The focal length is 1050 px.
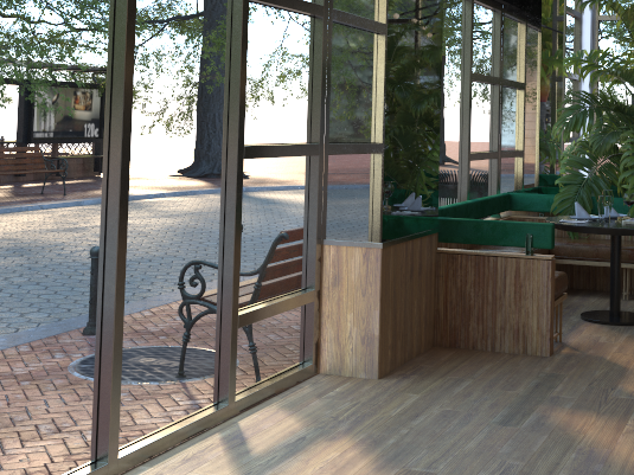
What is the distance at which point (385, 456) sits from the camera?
486cm

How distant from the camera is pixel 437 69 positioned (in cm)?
689

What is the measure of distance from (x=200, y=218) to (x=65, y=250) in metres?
0.99

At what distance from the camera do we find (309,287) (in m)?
6.30

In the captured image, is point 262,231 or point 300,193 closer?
point 262,231

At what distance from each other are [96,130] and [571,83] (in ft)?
32.3

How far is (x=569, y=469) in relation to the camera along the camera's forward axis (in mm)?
4654

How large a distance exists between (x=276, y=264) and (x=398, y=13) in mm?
1641

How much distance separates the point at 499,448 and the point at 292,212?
1.85 m

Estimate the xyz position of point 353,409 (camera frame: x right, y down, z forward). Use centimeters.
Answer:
(20, 87, 562)

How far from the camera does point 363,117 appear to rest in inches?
242

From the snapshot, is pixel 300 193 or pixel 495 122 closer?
pixel 300 193

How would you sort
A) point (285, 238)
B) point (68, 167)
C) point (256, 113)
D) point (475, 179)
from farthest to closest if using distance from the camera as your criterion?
1. point (475, 179)
2. point (285, 238)
3. point (256, 113)
4. point (68, 167)

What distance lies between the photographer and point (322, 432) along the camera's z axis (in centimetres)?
522

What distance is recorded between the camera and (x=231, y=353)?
5444 mm

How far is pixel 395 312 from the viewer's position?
6.43m

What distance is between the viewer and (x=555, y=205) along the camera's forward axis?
9.36 m

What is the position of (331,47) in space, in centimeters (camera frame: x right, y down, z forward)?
(8, -112, 618)

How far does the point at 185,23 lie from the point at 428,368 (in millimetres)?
2718

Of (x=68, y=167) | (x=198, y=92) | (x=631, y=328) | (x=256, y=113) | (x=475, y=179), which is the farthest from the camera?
(x=475, y=179)

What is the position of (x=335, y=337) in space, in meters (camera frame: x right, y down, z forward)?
(0.12, 0.57, 6.33)

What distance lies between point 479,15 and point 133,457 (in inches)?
227

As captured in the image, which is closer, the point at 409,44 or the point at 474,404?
the point at 474,404
